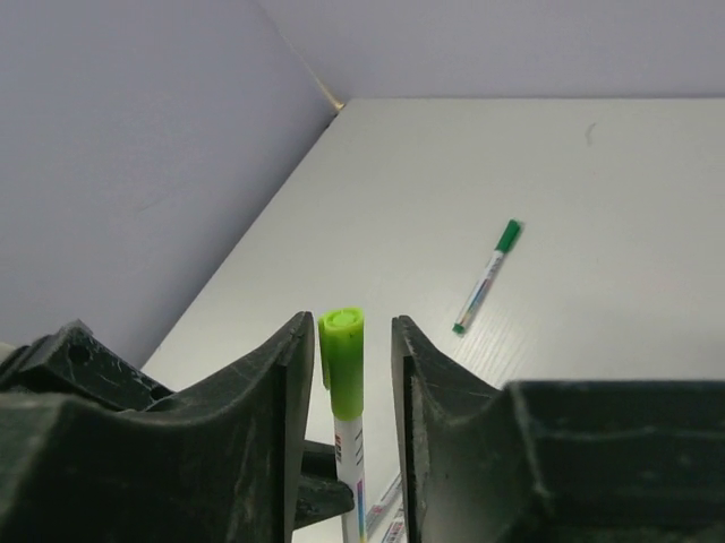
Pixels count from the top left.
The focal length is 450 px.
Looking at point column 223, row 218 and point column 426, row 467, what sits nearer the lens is point column 426, row 467.
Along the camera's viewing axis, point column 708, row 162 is 41.9 centimetres out.
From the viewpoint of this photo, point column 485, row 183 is 55.2 centimetres away.
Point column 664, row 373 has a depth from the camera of 34.3 centimetres.
